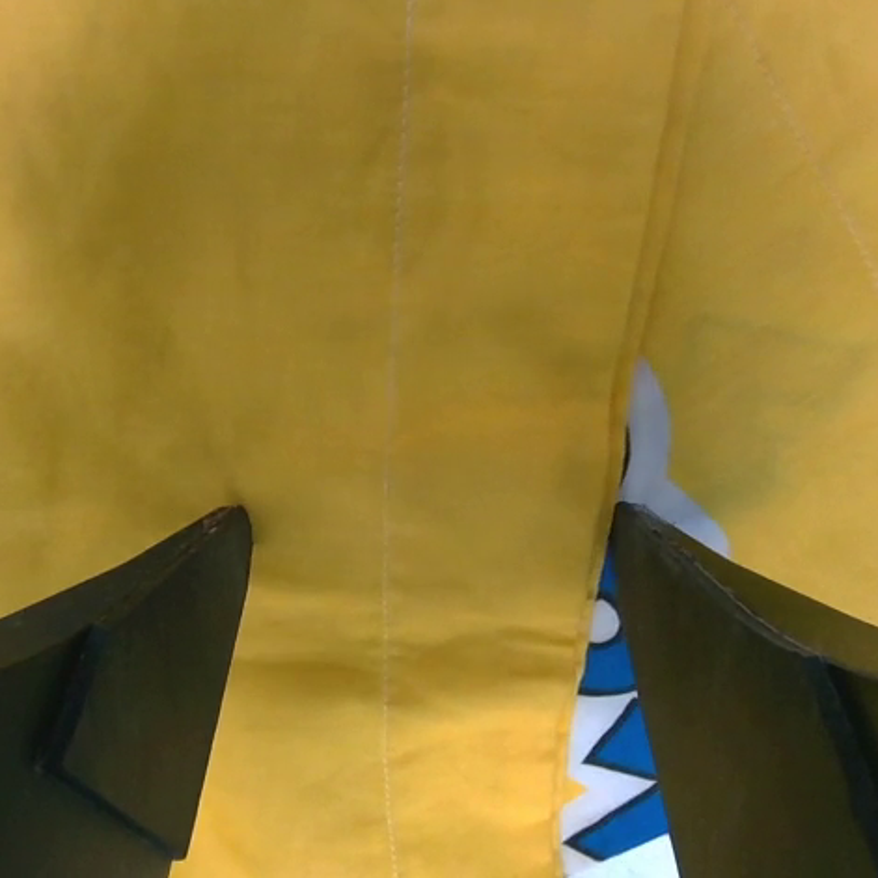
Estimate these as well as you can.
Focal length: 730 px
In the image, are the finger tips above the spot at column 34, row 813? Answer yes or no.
yes
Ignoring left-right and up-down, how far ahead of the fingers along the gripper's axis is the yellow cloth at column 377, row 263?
about 22 mm
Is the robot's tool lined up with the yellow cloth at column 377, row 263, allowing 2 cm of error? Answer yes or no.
no
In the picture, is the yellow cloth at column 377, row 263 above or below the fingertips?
above
